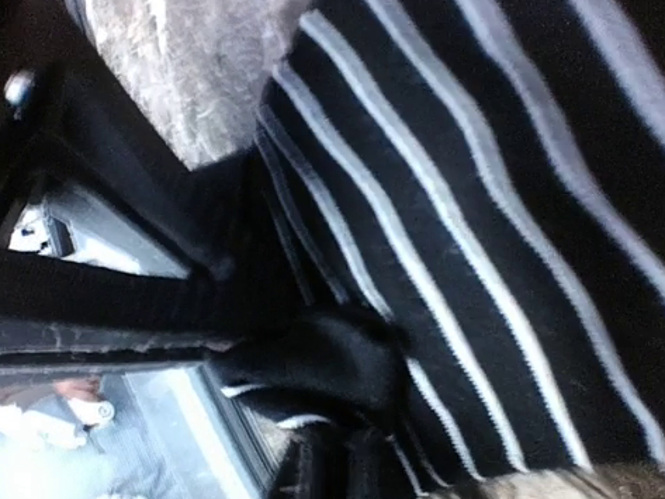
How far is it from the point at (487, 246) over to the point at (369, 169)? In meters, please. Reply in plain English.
The distance from the point at (487, 246) to the point at (369, 169) is 0.02 m.
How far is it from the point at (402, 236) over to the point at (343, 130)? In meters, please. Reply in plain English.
The distance from the point at (402, 236) to the point at (343, 130) is 0.02 m.
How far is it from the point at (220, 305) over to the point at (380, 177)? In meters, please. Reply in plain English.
The distance from the point at (220, 305) to the point at (380, 177) is 0.03 m.
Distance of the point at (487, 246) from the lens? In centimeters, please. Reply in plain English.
Relative to the camera, the point at (487, 246) sits at a depth of 6 cm.
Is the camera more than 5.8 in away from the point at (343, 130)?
no
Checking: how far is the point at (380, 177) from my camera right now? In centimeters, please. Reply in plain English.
Along the camera's viewing axis, the point at (380, 177) is 7 cm out.
